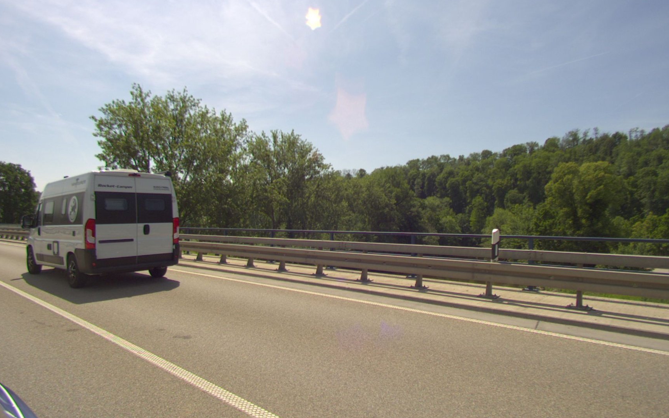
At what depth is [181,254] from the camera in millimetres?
7753

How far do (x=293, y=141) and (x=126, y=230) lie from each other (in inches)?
2562

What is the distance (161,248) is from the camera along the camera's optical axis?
24.3 ft

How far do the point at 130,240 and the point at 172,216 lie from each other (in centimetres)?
94

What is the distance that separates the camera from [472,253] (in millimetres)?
6930

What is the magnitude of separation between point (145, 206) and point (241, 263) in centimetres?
492

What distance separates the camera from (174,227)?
765cm

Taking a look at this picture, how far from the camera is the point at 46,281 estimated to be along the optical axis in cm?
930

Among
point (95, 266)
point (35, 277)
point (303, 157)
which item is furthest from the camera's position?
point (303, 157)

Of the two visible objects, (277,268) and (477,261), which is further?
(277,268)

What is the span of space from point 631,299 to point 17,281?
12.7 meters

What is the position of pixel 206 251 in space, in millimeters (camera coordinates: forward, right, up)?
(8171, -2718, -878)

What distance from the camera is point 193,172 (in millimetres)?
8128

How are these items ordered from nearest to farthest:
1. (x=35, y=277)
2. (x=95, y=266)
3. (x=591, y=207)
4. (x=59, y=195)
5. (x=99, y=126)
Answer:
(x=95, y=266) → (x=59, y=195) → (x=35, y=277) → (x=99, y=126) → (x=591, y=207)

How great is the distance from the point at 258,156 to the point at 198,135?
15.5 metres

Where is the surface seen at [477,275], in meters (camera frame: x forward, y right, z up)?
(6.60, 2.39, -1.09)

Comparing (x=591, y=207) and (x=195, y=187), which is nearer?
(x=195, y=187)

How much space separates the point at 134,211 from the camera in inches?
277

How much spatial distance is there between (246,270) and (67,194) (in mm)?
4469

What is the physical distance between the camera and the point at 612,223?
76.0m

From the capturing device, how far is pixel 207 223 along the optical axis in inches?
327

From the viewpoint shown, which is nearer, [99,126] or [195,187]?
[195,187]

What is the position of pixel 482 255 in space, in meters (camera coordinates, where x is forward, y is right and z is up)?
(6.82, 2.56, -0.78)
